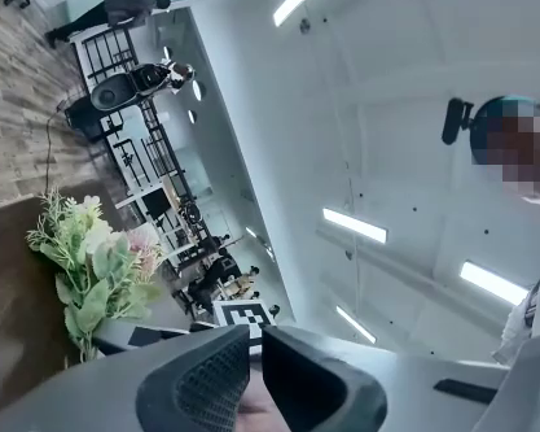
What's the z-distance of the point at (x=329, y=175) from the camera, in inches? 154.6 in.
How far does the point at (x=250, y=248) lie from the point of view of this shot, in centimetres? 640.4 cm.
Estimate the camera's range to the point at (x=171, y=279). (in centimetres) 306.0 cm.
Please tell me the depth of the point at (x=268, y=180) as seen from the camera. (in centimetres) 408.8 cm.
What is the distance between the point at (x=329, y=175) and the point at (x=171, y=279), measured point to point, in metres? 3.604 m.
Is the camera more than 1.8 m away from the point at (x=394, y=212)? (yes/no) Yes.
